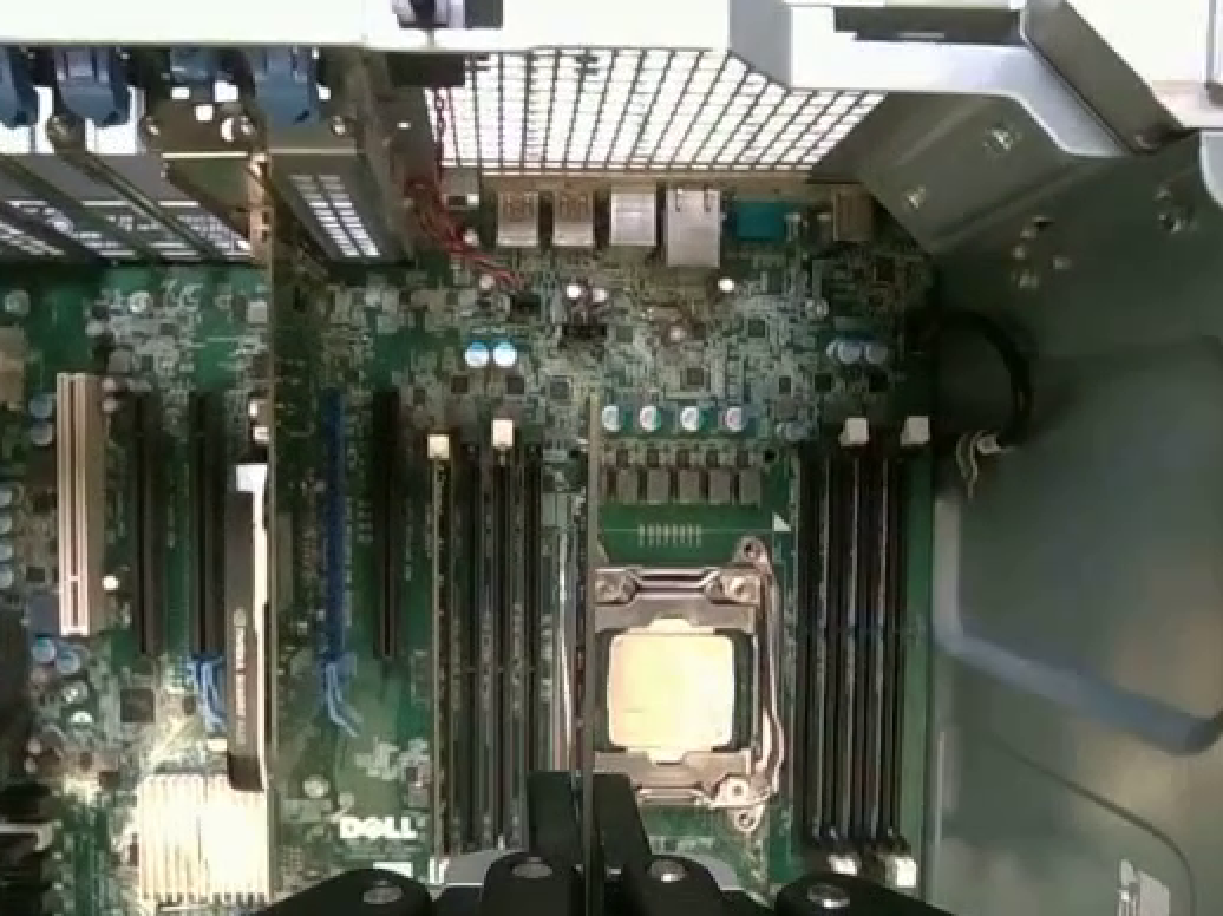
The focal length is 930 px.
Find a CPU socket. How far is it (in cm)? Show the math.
Position in the image: (685, 659)
Edge pixels: (687, 570), (687, 803)
Size in pixels = 803 - 570 = 233 px
Physical size: about 8.0 cm
Depth = focal length * physical size / size in pixels = 930 * 8.0 / 233 = 31.9 cm
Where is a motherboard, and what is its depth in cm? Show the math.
Position in the image: (364, 546)
Edge pixels: (29, 631), (927, 543)
Size in pixels = sqrt((927 - 29)^2 + (631 - 543)^2) = 902 px
Physical size: about 30.7 cm
Depth = focal length * physical size / size in pixels = 930 * 30.7 / 902 = 31.7 cm
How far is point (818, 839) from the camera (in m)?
0.318
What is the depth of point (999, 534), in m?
0.283
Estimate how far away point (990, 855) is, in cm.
28.1
